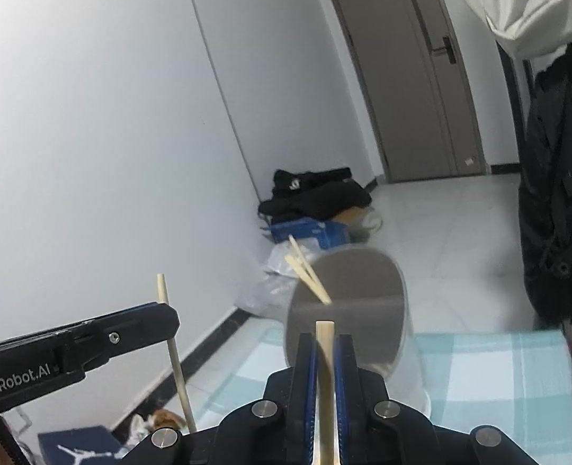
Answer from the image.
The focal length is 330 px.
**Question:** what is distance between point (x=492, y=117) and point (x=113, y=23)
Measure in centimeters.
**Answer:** 238 cm.

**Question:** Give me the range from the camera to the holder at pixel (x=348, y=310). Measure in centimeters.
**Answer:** 26 cm.

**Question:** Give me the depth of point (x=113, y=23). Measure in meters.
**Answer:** 0.95 m.

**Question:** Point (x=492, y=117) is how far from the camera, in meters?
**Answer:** 1.93 m.

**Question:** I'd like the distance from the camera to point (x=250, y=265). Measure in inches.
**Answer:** 59 in.

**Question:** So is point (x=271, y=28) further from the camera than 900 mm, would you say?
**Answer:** Yep.

